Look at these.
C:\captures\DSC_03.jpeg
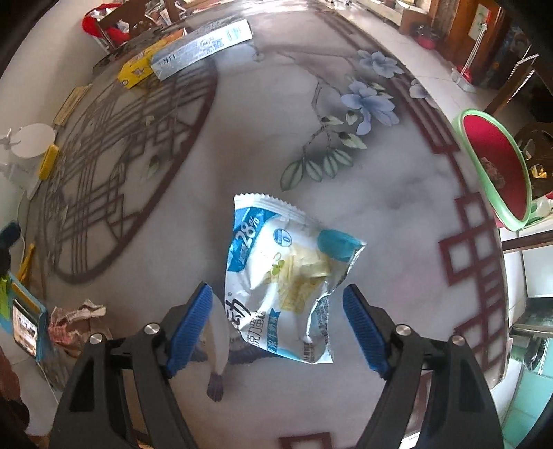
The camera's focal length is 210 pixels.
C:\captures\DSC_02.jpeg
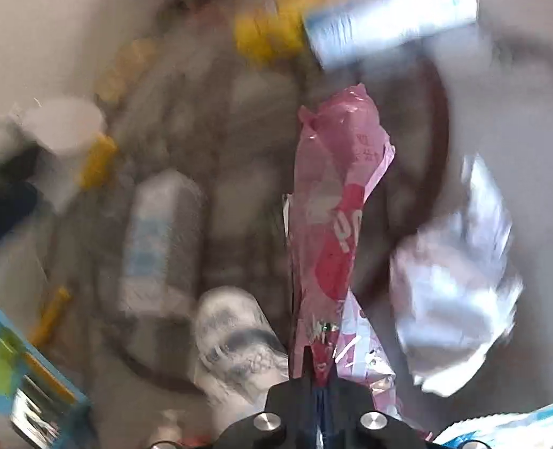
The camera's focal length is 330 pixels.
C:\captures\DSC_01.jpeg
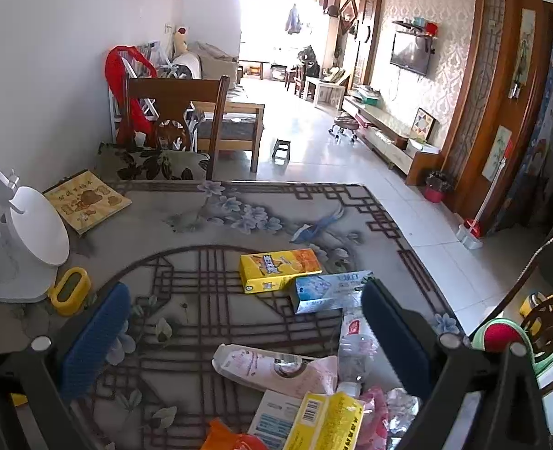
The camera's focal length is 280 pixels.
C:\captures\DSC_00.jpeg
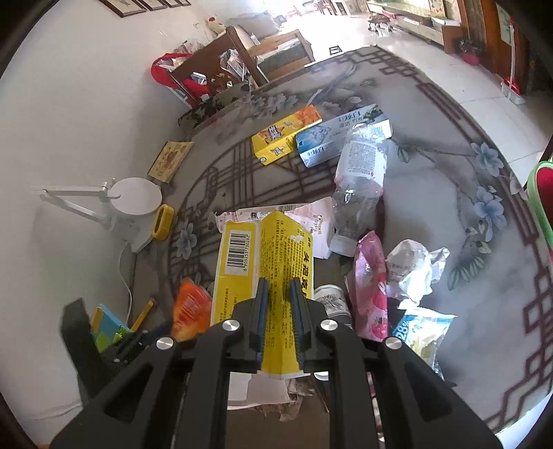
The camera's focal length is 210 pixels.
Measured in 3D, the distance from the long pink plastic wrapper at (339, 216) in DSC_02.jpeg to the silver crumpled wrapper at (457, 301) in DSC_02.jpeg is 2.3 inches.
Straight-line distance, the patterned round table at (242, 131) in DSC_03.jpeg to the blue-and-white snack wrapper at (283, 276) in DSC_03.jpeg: 5.1 inches.
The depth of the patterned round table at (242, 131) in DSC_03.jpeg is 6.7 inches.
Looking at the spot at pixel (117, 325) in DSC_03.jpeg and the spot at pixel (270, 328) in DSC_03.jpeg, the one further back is the spot at pixel (117, 325) in DSC_03.jpeg.
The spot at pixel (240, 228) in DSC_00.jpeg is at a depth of 6.3 inches.
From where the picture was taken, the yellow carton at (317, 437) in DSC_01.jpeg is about 9.5 inches away.
